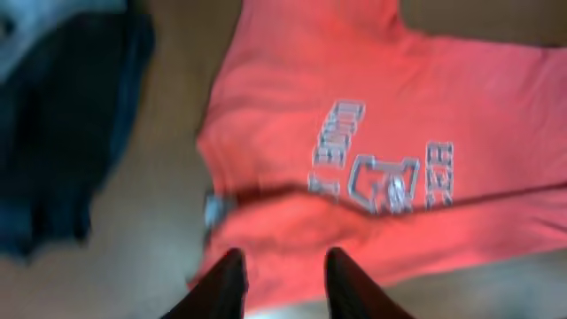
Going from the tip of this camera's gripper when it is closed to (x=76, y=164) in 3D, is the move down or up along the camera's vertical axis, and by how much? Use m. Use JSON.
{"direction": "up", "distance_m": 0.030}

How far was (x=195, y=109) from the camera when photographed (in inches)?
12.97

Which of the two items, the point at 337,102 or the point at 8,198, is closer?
the point at 8,198

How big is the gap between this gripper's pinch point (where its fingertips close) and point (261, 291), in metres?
0.292

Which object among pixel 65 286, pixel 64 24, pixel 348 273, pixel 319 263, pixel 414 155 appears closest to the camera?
pixel 348 273

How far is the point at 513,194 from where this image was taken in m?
0.475

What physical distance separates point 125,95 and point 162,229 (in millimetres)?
150

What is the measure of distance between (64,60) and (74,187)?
0.340ft

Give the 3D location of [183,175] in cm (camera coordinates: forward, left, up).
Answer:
(32.8, 11.6, -1.8)

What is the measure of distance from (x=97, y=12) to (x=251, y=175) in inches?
8.37

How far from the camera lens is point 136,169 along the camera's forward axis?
0.314m

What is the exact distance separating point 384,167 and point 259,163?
17.8 cm

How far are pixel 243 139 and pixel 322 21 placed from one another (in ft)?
0.601

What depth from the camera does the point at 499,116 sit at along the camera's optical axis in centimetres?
46.3

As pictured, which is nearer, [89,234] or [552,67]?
[89,234]

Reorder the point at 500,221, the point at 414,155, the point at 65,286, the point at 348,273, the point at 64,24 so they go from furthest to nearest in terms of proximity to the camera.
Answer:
the point at 500,221, the point at 414,155, the point at 65,286, the point at 64,24, the point at 348,273

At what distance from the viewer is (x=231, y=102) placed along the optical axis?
339 mm

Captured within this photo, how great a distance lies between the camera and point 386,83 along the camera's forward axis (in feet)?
1.309

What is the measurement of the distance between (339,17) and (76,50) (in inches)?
11.72

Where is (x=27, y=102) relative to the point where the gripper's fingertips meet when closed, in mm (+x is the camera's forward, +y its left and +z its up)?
(112, 187, 76)

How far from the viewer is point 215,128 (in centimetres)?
33.5

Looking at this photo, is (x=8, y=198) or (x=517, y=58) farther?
(x=517, y=58)

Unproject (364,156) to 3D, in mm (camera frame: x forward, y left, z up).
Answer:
(392, -108, 5)

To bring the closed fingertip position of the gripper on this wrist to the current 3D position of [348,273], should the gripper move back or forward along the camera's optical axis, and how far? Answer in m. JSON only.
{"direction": "back", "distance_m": 0.022}

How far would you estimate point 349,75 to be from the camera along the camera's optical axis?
38.2 centimetres

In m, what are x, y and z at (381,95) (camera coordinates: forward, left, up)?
(0.397, -0.133, 0.089)

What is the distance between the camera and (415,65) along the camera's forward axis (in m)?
0.413
